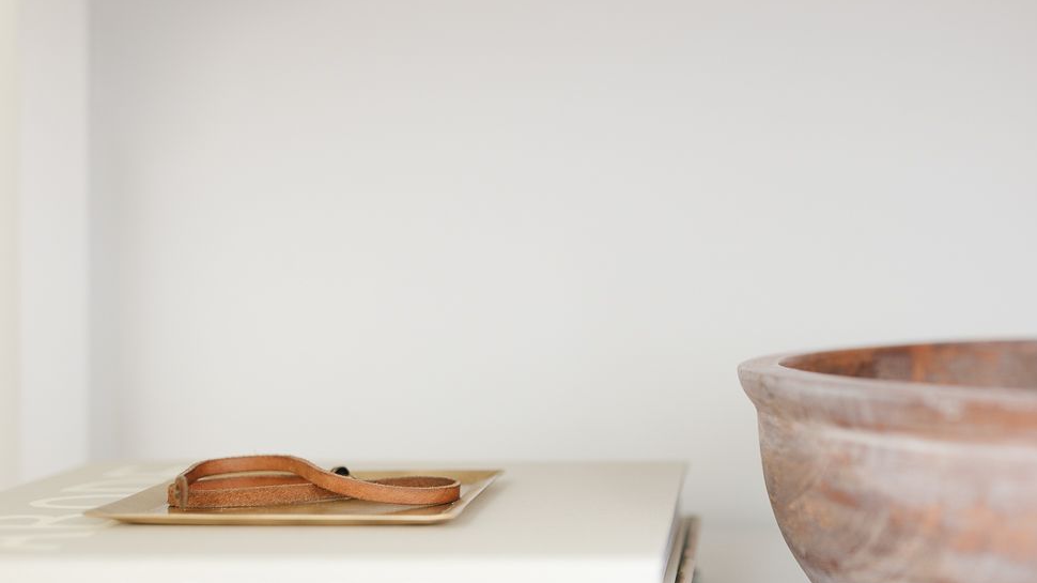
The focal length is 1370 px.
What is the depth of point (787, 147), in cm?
76.5
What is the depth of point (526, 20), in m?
0.77
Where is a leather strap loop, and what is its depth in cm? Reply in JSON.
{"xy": [295, 486], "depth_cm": 57.7}
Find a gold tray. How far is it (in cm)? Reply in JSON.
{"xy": [300, 515], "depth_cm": 52.3}
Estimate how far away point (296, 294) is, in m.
0.78
